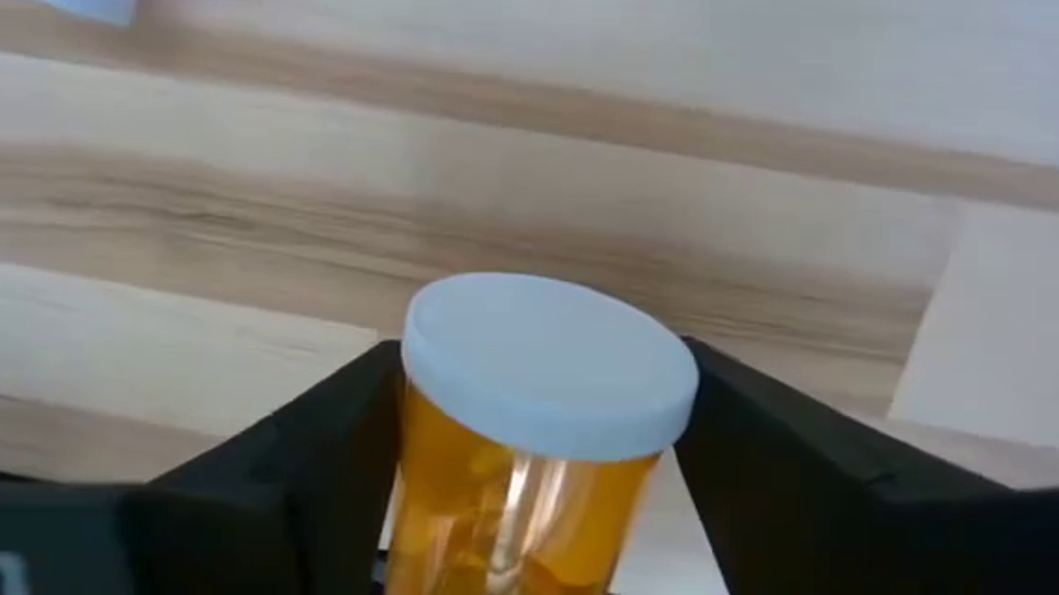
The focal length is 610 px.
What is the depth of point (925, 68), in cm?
10.1
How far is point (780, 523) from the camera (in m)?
0.077
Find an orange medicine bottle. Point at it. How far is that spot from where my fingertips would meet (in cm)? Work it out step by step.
Where the fingertips would meet: at (537, 366), depth ≈ 10.9 cm
Orange medicine bottle: at (552, 383), depth ≈ 8.2 cm
Forward = object depth − fingertip depth = 8.2 − 10.9 = -2.7 cm
Right of the fingertips ≈ -0.1 cm
Down from the fingertips ≈ -0.2 cm
Total distance = √(forward² + right² + down²) = √((-2.7)² + (-0.1)² + (-0.2)²) = 2.7 cm
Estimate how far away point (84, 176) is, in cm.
12.4
